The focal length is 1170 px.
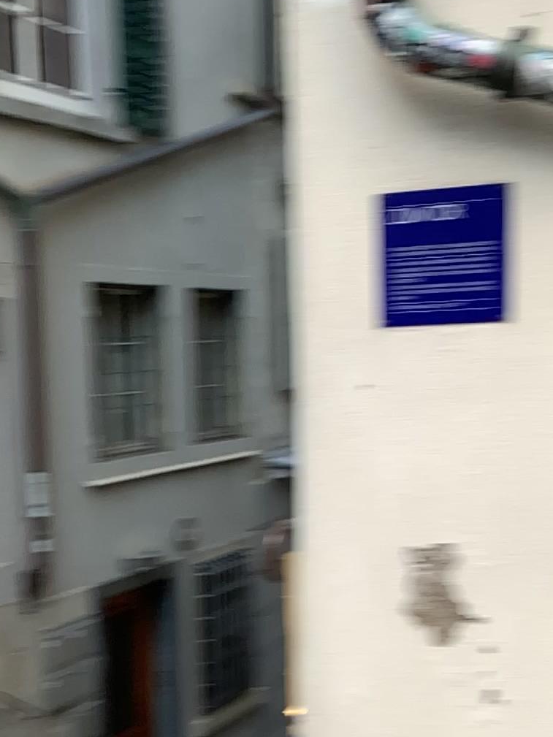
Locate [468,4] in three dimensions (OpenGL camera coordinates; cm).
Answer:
(39, 74, -248)

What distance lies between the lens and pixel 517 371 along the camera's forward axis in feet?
8.05

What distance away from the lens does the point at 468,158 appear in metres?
2.47

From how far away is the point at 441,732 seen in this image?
98.4 inches

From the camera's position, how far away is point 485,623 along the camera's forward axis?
2.47 metres

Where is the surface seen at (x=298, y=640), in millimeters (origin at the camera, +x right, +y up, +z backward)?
(52, -620, -2644)

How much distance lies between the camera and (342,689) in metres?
2.58

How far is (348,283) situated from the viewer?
2.56 metres

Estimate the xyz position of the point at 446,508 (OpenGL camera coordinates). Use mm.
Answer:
(363, -299, -2505)

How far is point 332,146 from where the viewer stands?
257 cm

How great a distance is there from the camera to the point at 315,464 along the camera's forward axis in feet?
8.56

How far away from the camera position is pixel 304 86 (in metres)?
2.58
